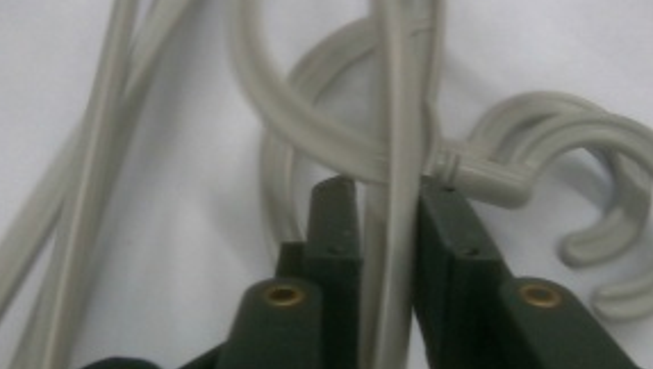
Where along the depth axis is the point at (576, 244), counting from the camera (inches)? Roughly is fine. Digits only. 6
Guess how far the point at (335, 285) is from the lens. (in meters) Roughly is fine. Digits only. 0.07
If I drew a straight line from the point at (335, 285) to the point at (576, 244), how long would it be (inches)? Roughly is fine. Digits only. 5
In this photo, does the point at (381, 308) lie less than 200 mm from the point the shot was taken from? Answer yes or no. Yes.
